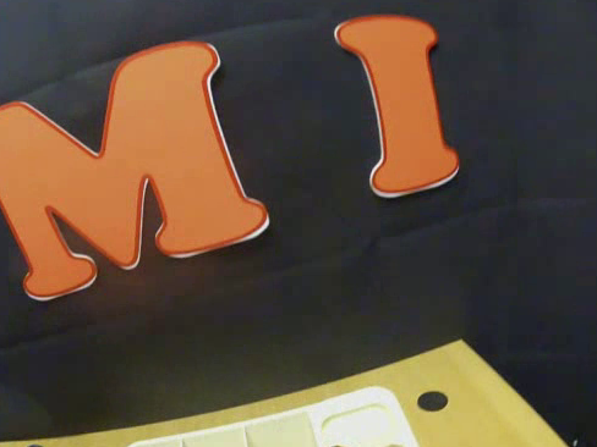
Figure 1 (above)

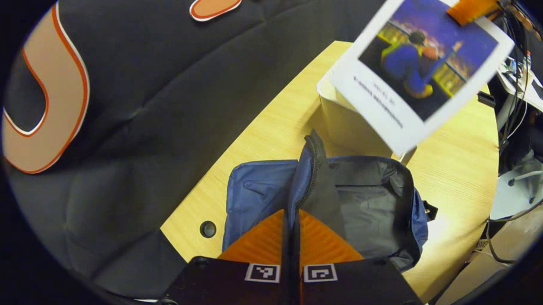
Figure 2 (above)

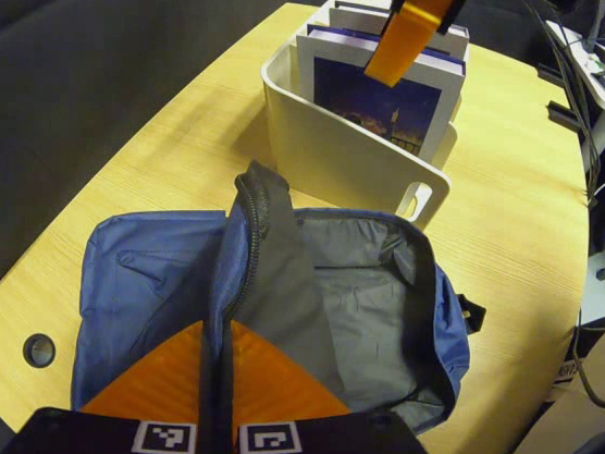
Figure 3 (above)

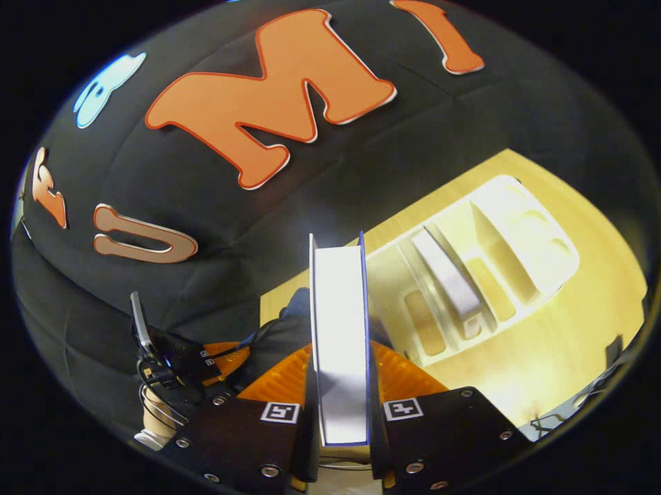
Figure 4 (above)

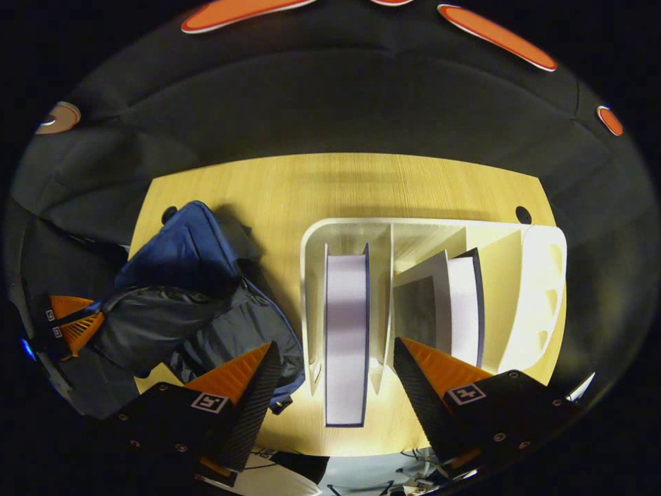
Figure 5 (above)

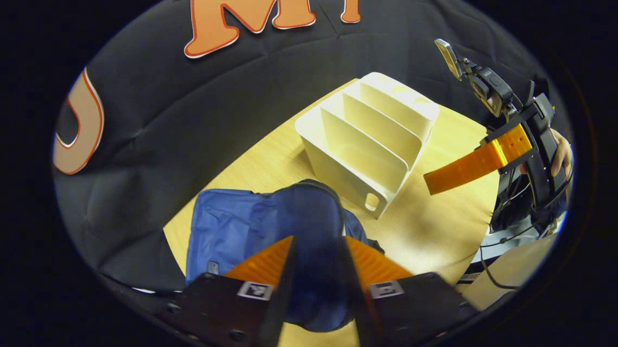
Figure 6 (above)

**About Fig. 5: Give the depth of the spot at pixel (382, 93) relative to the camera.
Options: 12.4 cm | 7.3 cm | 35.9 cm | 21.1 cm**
21.1 cm

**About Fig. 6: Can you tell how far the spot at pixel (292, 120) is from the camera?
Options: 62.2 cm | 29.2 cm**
62.2 cm

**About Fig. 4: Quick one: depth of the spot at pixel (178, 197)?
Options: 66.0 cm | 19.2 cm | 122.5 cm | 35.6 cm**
35.6 cm

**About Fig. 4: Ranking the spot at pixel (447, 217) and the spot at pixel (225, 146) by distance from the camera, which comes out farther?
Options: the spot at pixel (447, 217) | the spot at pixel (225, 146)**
the spot at pixel (447, 217)

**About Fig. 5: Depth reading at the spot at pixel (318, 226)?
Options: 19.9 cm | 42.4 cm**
19.9 cm

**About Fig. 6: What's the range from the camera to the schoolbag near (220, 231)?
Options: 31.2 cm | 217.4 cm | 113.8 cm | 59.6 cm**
31.2 cm

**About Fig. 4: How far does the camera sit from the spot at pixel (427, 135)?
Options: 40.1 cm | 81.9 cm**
40.1 cm

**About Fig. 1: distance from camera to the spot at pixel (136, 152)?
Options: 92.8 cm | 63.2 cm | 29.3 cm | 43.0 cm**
43.0 cm

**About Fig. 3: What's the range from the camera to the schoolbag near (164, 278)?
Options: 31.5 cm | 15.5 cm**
31.5 cm

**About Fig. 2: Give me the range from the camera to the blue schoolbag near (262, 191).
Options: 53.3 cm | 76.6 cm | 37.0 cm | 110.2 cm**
37.0 cm

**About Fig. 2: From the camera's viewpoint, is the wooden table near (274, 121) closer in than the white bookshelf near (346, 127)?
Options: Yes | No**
No

